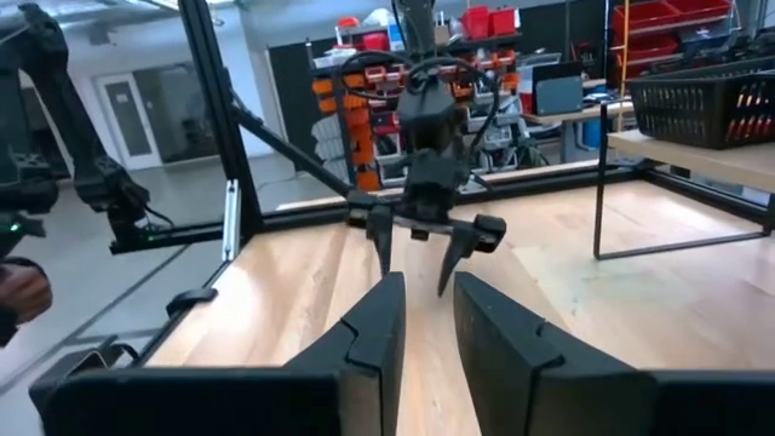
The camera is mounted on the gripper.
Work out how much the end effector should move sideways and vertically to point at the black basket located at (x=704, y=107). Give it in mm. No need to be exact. right 223 mm, up 32 mm
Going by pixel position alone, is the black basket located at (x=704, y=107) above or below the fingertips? above
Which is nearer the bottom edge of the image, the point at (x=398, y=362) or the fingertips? the point at (x=398, y=362)
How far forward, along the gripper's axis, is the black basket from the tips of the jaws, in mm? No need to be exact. about 205 mm
